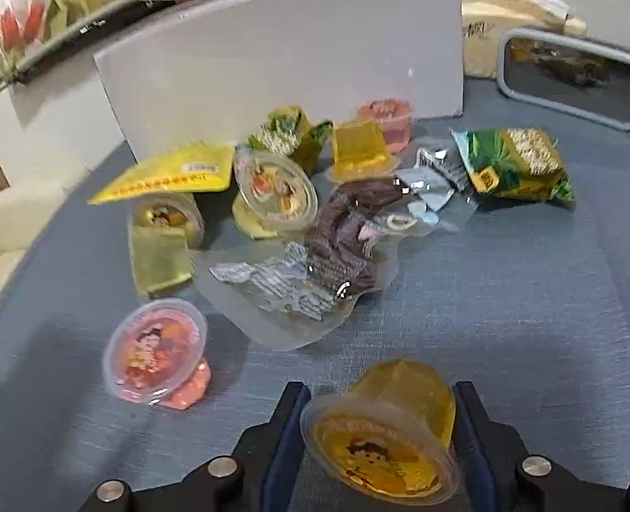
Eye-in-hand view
<question>Say whether the green bag seen at [516, 166] sits closer to the lens than the orange jelly cup seen at [384, 435] does.</question>
<answer>no</answer>
<question>Can you tell if the grey-framed tray seen at [573, 75] is more than 0.1m away from the camera?</question>
<answer>yes</answer>
<question>which one is more distant the point at [440, 213] or the pink jelly cup seen at [153, 353]</question>
<answer>the point at [440, 213]</answer>
<question>Who's farther from the camera here, the point at [225, 435] or the white box seen at [289, 53]?</question>
<answer>the white box seen at [289, 53]</answer>
<question>How far is the yellow packet seen at [172, 176] away from the grey-framed tray seen at [573, 75] in m? A rough figure will do.</question>
<answer>roughly 0.31m</answer>
<question>is the camera less than 0.31m away from the yellow packet seen at [172, 176]</question>
<answer>yes</answer>
<question>What's the range from the camera to the point at [84, 315] in m? A rough figure will do.</question>
<answer>roughly 0.21m</answer>
<question>Which object lies further away from the lens, the point at [526, 497] or the point at [565, 374]?</question>
<answer>the point at [565, 374]</answer>
